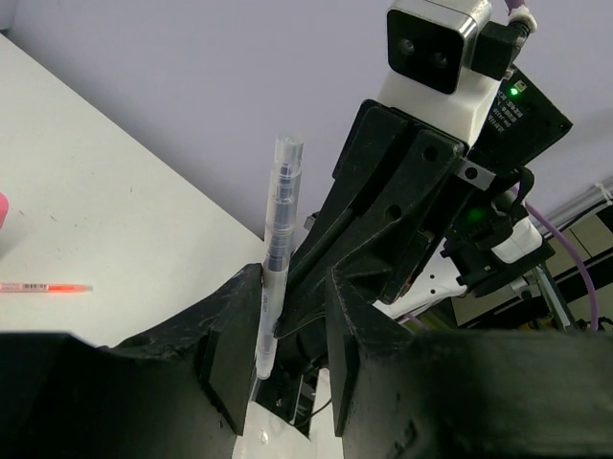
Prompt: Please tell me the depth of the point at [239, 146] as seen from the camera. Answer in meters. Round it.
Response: roughly 0.77 meters

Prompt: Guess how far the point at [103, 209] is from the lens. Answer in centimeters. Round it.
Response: roughly 59 centimeters

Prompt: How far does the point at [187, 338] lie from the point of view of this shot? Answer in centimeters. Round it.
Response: roughly 8 centimeters

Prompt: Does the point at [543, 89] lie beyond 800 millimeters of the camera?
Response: nope

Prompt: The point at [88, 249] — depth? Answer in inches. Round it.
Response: roughly 21 inches

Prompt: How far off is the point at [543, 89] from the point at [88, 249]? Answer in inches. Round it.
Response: roughly 29 inches

